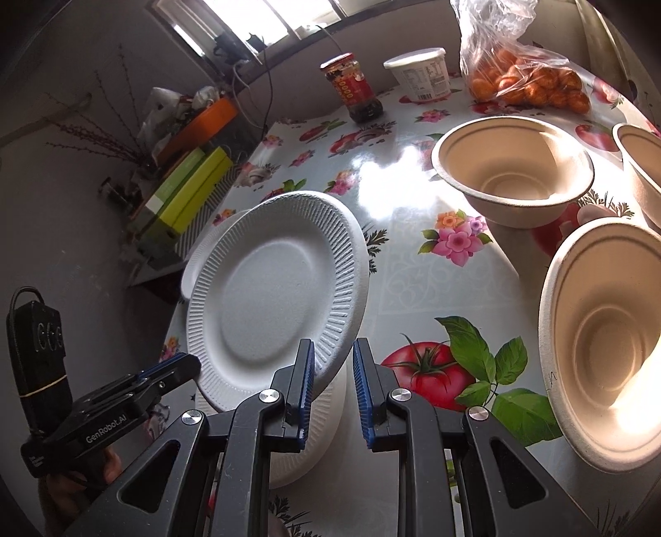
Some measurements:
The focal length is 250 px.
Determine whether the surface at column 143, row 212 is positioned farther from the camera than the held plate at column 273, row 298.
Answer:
yes
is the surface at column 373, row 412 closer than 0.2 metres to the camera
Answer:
yes
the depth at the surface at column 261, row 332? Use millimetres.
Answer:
approx. 168 millimetres
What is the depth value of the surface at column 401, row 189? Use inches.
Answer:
approx. 9.7 inches
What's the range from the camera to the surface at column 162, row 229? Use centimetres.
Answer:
approx. 48.7 centimetres
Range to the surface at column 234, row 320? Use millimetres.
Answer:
approx. 189 millimetres
